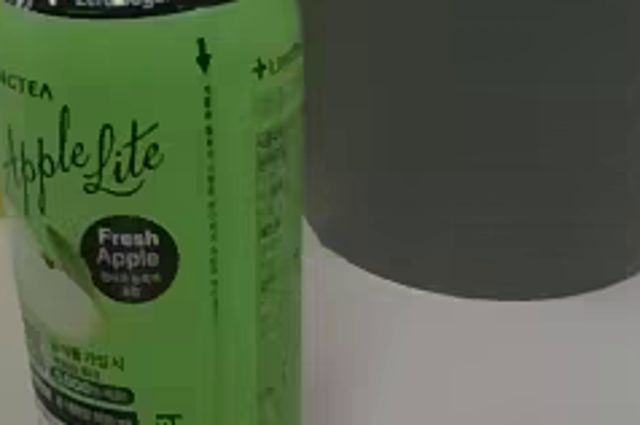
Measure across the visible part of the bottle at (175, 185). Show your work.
True size ≈ 6.0 cm
Endpoints: (1, 185), (302, 185)
Apparent size = 302 - 1 = 301 px
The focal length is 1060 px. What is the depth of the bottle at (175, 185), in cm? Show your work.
Depth = focal length * true size / apparent size = 1060 * 6.0 / 301 = 21.1 cm
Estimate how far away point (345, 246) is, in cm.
42.3
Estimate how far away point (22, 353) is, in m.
0.380
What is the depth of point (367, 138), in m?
0.384
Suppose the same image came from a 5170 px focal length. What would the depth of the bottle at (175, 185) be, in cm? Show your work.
Depth = focal length * true size / apparent size = 5170 * 6.0 / 301 = 103.1 cm
